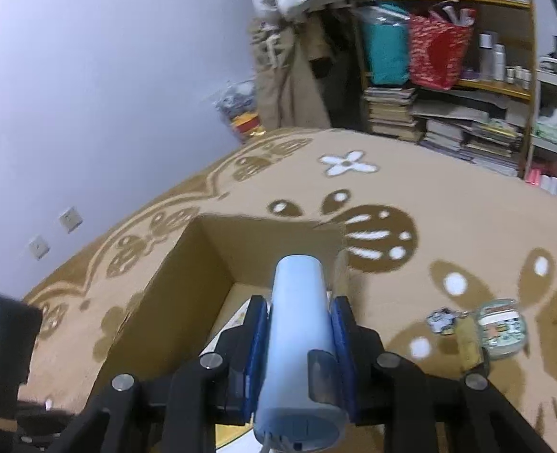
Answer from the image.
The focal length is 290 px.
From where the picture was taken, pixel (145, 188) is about 126.1 cm away.
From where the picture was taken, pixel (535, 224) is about 28.7 cm away.
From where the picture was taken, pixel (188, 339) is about 26.6 cm away.
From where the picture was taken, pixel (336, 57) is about 114.3 cm away.
